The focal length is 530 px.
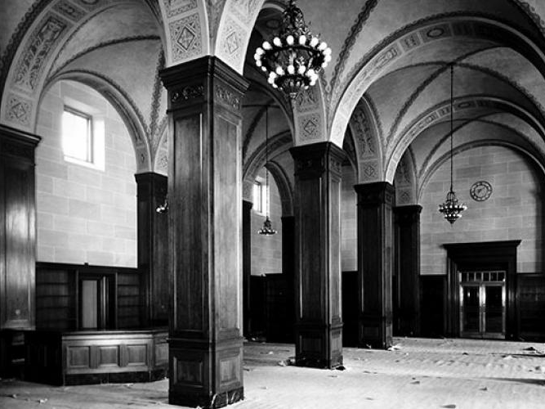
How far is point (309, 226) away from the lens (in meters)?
10.9

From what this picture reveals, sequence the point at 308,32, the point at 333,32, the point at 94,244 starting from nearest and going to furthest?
the point at 308,32 → the point at 333,32 → the point at 94,244

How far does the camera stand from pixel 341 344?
11182 millimetres

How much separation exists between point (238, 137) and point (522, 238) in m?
14.2

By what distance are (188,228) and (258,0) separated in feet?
11.3

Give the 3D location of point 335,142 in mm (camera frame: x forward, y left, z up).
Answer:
(11180, -1323, 1299)

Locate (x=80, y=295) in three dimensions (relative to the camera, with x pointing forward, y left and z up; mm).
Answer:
(12425, 4518, -2143)

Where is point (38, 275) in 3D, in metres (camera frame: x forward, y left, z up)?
(11.12, 4.92, -1.49)

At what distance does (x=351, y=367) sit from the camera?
10918 millimetres

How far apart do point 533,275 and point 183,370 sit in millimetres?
14857

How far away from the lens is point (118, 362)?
9017mm

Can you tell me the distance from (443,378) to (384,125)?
7.19m

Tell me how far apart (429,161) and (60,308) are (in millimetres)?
13257

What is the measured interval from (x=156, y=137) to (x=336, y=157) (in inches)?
200

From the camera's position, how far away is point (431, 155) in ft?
61.8

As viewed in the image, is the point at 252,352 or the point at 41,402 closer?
the point at 41,402

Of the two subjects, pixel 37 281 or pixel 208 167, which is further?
pixel 37 281

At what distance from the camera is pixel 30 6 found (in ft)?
31.0

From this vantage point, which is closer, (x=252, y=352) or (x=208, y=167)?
(x=208, y=167)

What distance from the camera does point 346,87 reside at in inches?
435

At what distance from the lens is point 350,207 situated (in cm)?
2129

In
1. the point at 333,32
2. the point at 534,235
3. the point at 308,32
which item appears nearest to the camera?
the point at 308,32

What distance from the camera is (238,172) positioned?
7.65m
